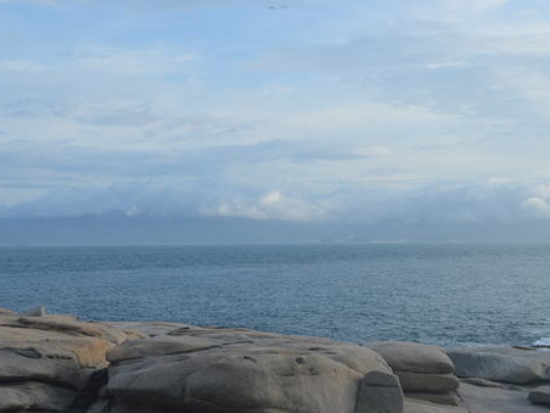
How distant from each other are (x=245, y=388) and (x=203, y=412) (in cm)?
92

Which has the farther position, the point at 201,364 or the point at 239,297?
the point at 239,297

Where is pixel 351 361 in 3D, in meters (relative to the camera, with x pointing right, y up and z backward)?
(1.35, -2.73, -12.79)

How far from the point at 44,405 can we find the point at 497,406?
34.4 feet

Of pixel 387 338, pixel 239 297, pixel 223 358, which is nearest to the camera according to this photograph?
pixel 223 358

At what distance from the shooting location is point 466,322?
4698cm

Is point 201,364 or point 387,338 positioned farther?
point 387,338

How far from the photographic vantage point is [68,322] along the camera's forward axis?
56.8 ft

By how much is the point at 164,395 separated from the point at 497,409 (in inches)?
340

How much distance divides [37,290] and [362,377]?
67.2 meters

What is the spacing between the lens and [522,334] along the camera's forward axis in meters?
41.8

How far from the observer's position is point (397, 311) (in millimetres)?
52533

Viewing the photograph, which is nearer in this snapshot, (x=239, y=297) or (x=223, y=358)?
(x=223, y=358)

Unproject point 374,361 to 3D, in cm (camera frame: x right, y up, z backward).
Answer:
(181, -280, -1313)

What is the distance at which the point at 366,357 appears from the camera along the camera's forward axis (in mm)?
13274

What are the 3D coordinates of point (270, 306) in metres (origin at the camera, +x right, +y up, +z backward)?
(-0.25, -7.92, -57.71)

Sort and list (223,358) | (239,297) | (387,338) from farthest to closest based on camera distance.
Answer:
(239,297), (387,338), (223,358)

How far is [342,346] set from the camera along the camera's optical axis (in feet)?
47.9

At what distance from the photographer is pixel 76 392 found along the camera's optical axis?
44.8 feet

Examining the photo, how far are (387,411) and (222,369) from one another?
2826 millimetres

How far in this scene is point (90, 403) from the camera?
43.5 ft

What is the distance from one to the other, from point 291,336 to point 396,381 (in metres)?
3.98

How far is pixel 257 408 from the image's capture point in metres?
11.3
